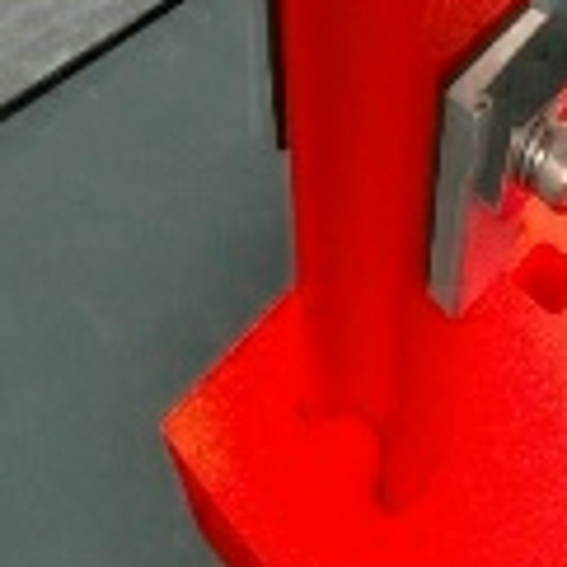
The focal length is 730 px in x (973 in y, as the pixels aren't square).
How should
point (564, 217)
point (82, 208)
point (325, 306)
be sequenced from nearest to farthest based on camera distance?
1. point (325, 306)
2. point (564, 217)
3. point (82, 208)

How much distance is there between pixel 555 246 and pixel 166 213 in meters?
0.178

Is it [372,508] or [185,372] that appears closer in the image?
[372,508]

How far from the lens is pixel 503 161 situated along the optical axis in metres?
0.118

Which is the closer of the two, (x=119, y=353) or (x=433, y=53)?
(x=433, y=53)

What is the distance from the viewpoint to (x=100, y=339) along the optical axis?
0.308 metres

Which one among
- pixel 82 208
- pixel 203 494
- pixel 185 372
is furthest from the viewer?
pixel 82 208

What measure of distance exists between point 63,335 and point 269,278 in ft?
0.286

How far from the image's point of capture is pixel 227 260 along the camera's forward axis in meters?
0.320

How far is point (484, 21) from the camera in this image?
0.120 metres

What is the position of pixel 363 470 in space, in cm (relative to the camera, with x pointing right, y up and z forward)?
(2.3, -4.0, 20.3)

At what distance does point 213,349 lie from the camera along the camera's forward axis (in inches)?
11.71

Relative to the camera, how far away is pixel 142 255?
32.9 cm

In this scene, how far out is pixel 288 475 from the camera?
207 millimetres

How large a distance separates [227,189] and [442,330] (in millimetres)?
187

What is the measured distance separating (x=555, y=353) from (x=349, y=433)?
0.213 ft

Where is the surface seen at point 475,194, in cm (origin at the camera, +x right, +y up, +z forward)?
(3.4, 1.2, 12.6)

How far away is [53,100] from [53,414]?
152 mm

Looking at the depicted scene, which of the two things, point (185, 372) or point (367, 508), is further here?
point (185, 372)

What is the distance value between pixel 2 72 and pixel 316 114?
0.282 metres

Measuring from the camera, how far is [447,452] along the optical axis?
200mm

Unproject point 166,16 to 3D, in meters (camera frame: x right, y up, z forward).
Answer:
(-0.064, 0.111, 0.418)

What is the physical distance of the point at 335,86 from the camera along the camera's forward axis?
14.5 cm
